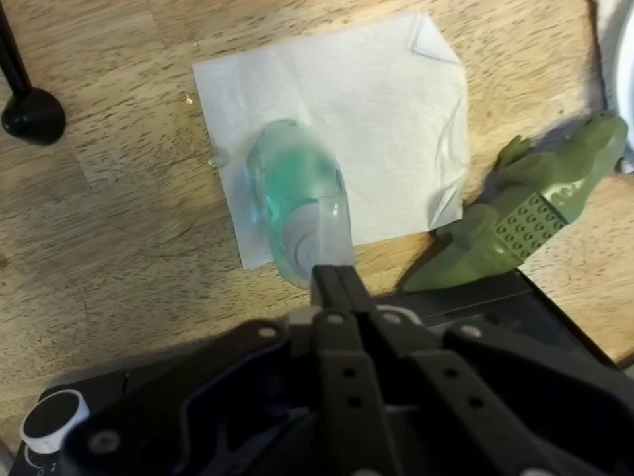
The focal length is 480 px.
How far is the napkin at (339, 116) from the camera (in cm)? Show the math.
Physical size ≈ 14.2 cm
Edge pixels: (320, 34), (368, 242)
Apparent size = √((368 − 320)² + (242 − 34)²) = 213 px
Distance = focal length × physical size ÷ apparent size = 480 × 14.2 ÷ 213 = 32.0 cm
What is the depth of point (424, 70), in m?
0.303
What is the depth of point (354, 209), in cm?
33.6
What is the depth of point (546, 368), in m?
0.105
